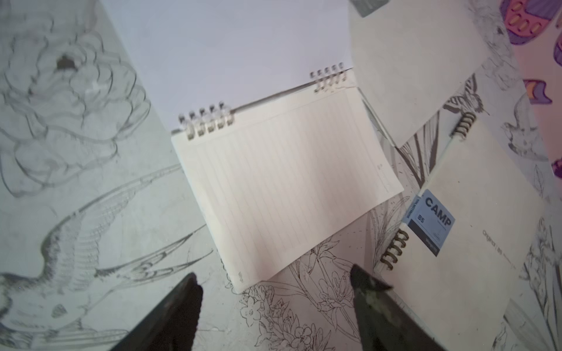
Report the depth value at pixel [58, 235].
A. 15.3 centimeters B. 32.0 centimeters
A
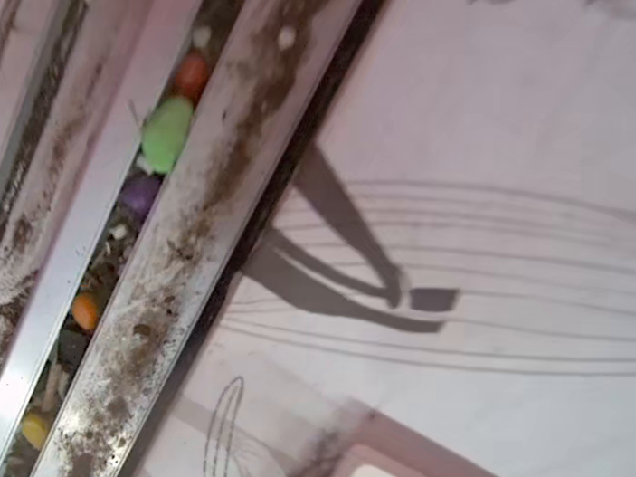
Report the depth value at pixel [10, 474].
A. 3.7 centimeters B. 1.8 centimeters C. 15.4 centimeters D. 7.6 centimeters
C
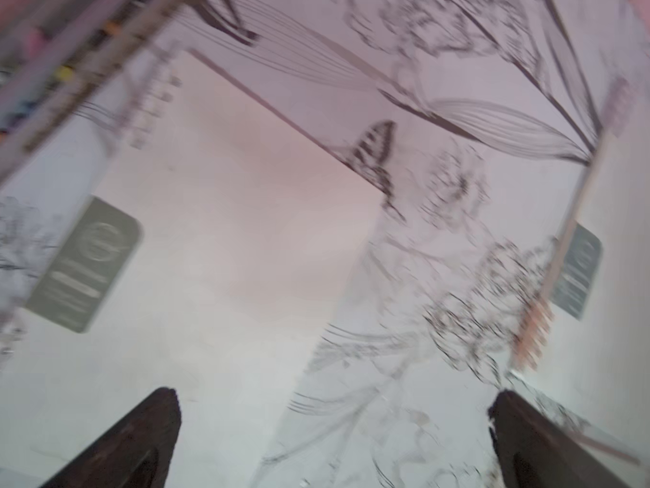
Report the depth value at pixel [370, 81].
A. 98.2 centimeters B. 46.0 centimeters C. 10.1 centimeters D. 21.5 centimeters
D
